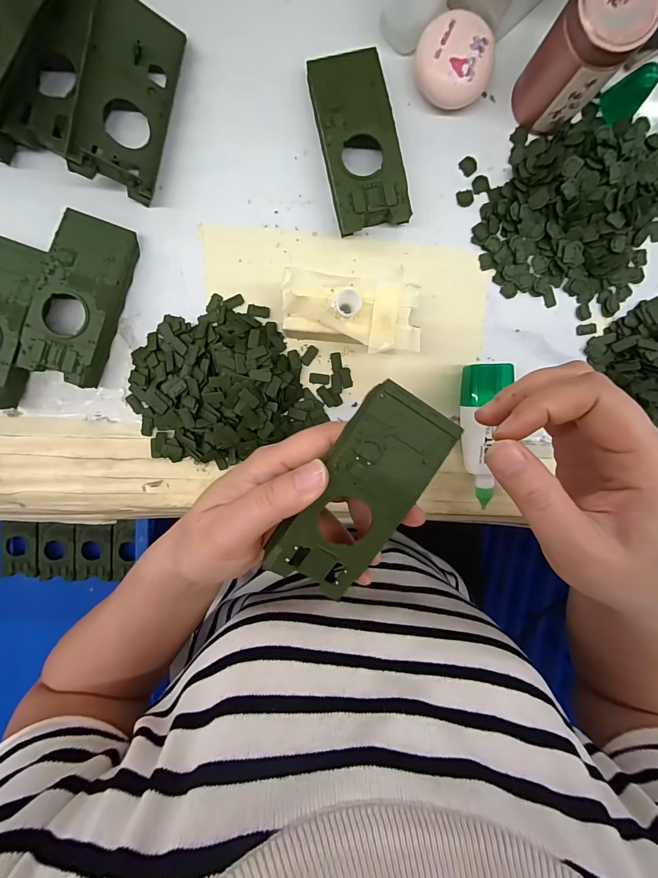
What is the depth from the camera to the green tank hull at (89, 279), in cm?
24.3
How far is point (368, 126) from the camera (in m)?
0.228
